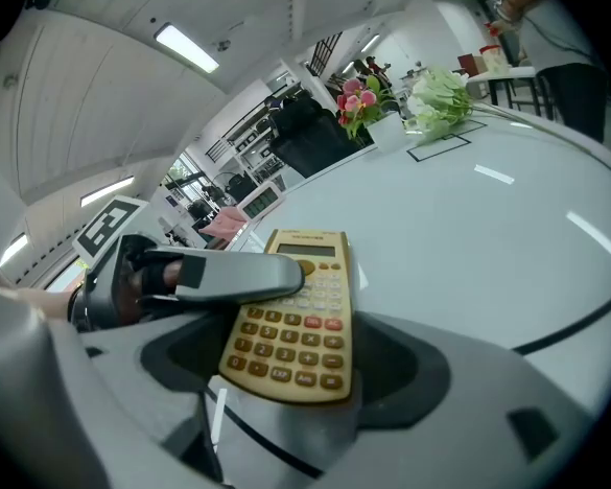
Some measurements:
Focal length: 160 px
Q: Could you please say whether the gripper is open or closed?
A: Closed around an object
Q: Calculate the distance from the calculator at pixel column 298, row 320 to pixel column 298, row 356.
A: 2.1 centimetres
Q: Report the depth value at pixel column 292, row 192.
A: 46.9 centimetres
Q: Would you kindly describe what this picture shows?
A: A gripper holds a yellowish calculator over a white table with flowers on it, in a bright room with black chairs and shelves in the background.
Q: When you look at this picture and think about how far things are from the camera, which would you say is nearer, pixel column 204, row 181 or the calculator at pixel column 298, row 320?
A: The calculator at pixel column 298, row 320
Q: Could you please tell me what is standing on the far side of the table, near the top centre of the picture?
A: Pink flowers in a white pot
